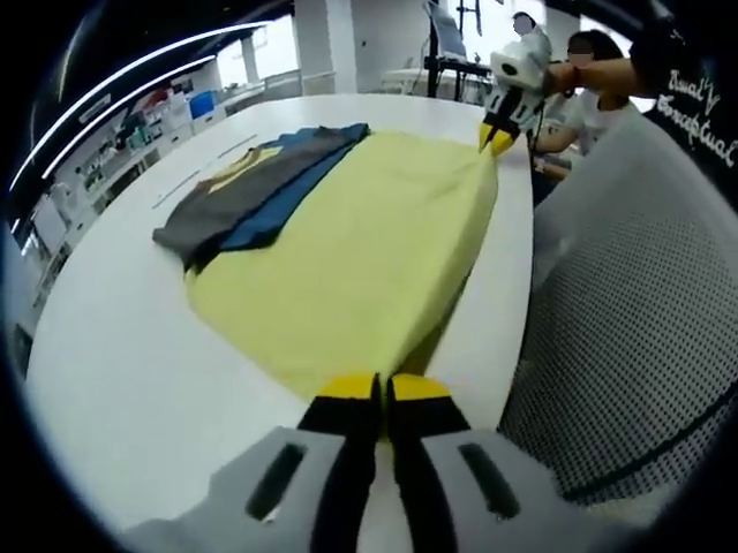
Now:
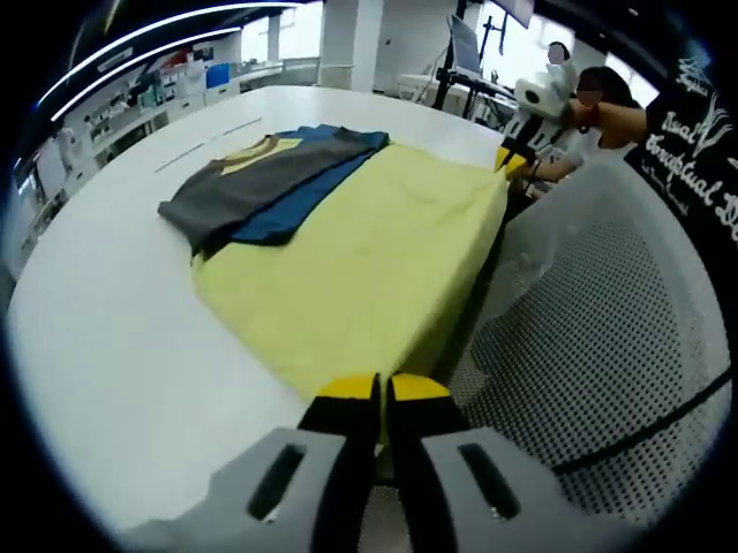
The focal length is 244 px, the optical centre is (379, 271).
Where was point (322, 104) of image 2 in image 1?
[309, 112]
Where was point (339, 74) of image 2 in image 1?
[322, 82]
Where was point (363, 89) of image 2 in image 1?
[347, 91]
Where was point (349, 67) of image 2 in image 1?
[331, 74]
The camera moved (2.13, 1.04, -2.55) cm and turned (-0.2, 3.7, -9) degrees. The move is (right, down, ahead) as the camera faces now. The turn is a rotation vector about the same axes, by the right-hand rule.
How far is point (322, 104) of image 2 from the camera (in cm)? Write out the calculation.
Same point in image 1: (309, 112)
Lens distortion: too large to triangulate
Depth ~ 56.2 cm
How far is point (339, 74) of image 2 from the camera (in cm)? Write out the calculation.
Same point in image 1: (322, 82)
Lens distortion: too large to triangulate
Depth ~ 280.3 cm
